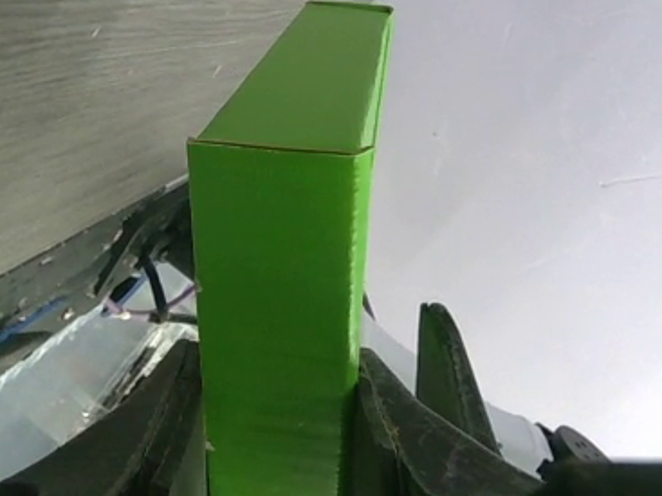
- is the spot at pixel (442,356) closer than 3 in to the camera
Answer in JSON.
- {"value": false}
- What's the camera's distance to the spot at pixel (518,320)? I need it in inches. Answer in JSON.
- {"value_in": 32.5}
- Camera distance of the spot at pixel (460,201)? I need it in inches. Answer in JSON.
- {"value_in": 31.3}
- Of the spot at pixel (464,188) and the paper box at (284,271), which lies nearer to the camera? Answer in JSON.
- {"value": "paper box at (284,271)"}
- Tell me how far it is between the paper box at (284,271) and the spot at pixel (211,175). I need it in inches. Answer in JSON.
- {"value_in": 0.7}
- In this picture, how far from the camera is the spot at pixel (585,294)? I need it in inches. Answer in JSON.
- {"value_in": 31.5}
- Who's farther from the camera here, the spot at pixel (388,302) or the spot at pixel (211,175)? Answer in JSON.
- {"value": "spot at pixel (388,302)"}
